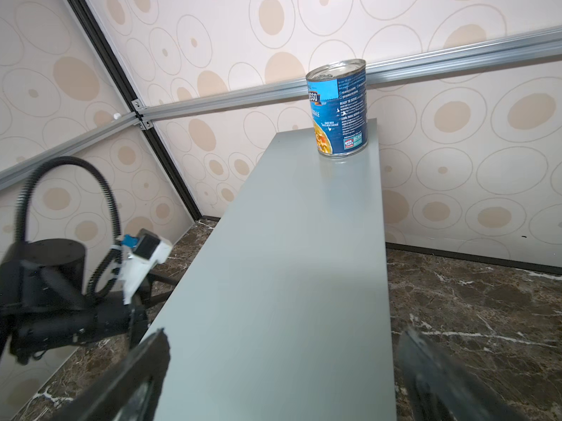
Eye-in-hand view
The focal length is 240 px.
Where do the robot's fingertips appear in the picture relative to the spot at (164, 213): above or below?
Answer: Below.
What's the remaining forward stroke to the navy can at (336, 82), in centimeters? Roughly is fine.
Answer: 28 cm.
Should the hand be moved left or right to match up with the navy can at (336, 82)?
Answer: Right.
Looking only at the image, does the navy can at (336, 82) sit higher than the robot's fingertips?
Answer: Yes.
